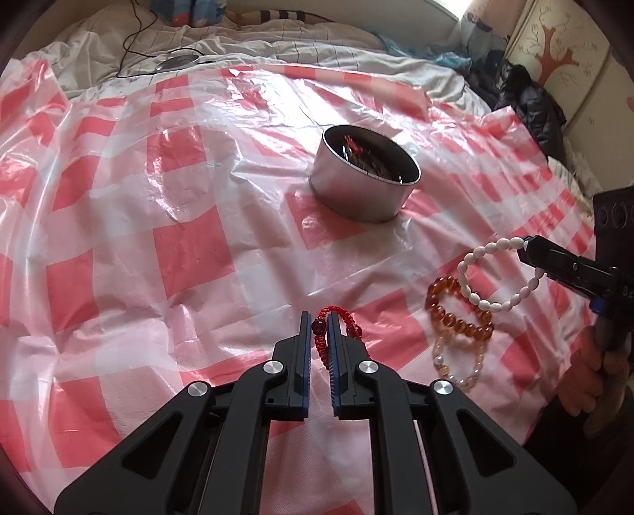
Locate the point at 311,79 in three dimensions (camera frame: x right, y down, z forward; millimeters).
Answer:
(-7, -320, 353)

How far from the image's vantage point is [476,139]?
1.393 ft

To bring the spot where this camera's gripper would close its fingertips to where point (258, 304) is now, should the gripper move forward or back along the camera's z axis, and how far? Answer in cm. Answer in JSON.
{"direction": "forward", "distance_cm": 2.1}

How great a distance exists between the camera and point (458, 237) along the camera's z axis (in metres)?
0.227

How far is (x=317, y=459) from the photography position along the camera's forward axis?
0.094 m

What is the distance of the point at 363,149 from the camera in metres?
0.240

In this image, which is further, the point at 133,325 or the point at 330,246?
the point at 330,246

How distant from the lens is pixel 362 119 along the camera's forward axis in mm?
305

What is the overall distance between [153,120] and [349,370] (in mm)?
301

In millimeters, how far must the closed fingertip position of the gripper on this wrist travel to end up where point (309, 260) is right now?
54

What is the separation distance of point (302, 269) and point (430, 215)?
0.160 m

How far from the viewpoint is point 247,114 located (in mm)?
254

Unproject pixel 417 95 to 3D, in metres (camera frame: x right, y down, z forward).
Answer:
(0.224, -0.356, 0.413)

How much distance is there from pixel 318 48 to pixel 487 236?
64.3 centimetres

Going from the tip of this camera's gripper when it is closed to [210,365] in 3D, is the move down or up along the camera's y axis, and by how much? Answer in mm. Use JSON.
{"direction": "down", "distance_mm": 28}

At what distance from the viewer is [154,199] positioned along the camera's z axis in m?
0.161

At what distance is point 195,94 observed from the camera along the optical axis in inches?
9.99

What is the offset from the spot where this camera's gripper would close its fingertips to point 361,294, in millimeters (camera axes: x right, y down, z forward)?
(33, -9, 40)

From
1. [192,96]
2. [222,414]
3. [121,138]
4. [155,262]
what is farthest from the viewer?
[192,96]

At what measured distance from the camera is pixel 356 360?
86 mm

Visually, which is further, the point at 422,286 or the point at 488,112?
the point at 488,112

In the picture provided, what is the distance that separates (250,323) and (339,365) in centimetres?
7.9

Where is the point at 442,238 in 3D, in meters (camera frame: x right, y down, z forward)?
(0.128, -0.019, 0.222)

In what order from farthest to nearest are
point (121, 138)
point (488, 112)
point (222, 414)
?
point (488, 112), point (121, 138), point (222, 414)

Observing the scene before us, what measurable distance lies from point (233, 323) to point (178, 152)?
0.163m

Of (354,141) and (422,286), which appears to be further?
(354,141)

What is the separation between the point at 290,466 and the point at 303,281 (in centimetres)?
11.7
